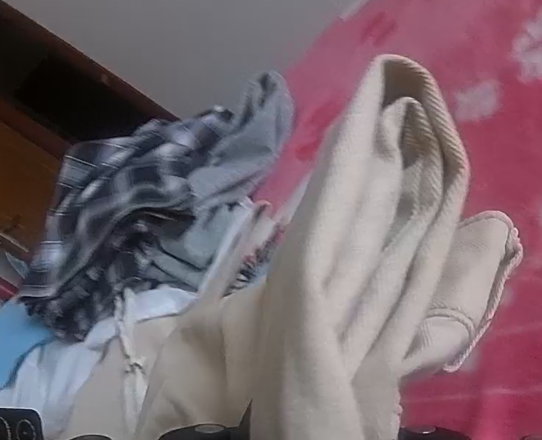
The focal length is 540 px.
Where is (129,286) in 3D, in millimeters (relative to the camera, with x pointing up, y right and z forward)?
(-65, -142, 533)

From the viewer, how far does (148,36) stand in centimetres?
196.8

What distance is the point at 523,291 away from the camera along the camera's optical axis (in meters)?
0.201

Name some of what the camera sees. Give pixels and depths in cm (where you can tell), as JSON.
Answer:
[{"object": "beige garment", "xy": [384, 212]}, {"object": "plaid shirt", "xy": [142, 197], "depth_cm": 55.9}]

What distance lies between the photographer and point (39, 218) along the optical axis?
230.6 cm

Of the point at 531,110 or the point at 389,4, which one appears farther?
the point at 389,4

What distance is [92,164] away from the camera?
0.634 m

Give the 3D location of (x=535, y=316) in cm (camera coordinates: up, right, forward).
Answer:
(-3.5, 10.0, 18.8)

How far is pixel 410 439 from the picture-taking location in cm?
8.9

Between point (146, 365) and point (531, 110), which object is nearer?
point (531, 110)

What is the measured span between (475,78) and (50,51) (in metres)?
2.199

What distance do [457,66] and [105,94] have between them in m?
2.172

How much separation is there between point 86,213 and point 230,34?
1452mm

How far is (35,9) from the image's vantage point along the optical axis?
77.27 inches

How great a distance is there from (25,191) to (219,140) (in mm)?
1927

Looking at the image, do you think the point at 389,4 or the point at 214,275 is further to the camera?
the point at 389,4

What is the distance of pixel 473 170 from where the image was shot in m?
0.285

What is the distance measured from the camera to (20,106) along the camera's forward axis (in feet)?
8.296
